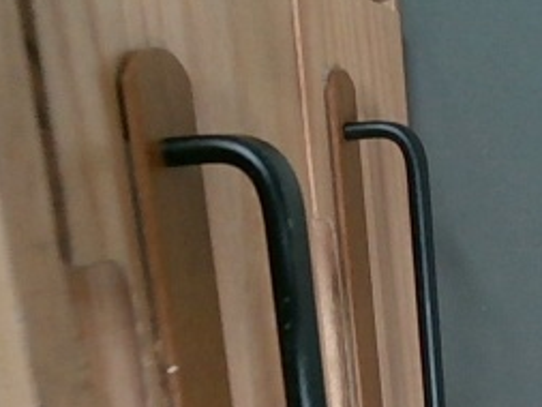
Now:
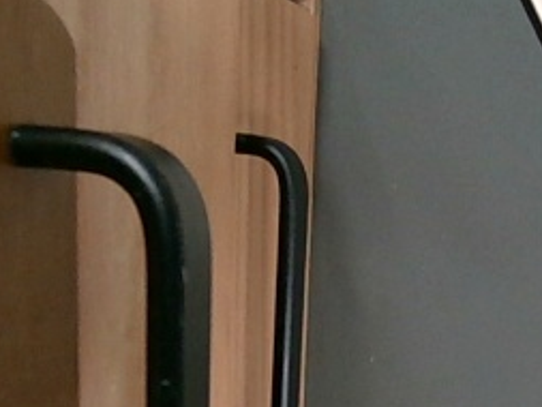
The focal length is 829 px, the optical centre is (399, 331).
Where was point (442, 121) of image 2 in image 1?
[519, 87]
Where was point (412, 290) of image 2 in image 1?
[511, 240]
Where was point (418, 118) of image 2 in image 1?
[498, 88]
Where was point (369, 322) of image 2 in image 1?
[476, 274]
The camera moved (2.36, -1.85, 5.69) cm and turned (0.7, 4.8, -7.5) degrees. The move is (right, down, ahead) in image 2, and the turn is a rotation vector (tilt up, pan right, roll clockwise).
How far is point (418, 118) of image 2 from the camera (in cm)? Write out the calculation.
Match in image 1: (498, 88)
Lens distortion: small
Corrected for the turn = (498, 88) rotated by (-0.7, -4.8, 7.5) degrees = (458, 111)
Parallax in x = 458 - 418 = 40 px
Pixels from centre = 458 - 399 = 59 px
Depth = (focal length * move right - pixels from centre * move ahead) / parallax = (829 * 2.36 - 59 * 5.69) / 40 = (1956.44 - 335.71) / 40 = 1620.73 / 40 = 40.5 cm
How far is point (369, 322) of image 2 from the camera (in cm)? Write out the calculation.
Match in image 1: (476, 274)
Lens distortion: small
Corrected for the turn = (476, 274) rotated by (-0.7, -4.8, 7.5) degrees = (413, 290)
Parallax in x = 413 - 369 = 44 px
Pixels from centre = 413 - 399 = 14 px
Depth = (focal length * move right - pixels from centre * move ahead) / parallax = (829 * 2.36 - 14 * 5.69) / 44 = (1956.44 - 79.66) / 44 = 1876.78 / 44 = 42.7 cm
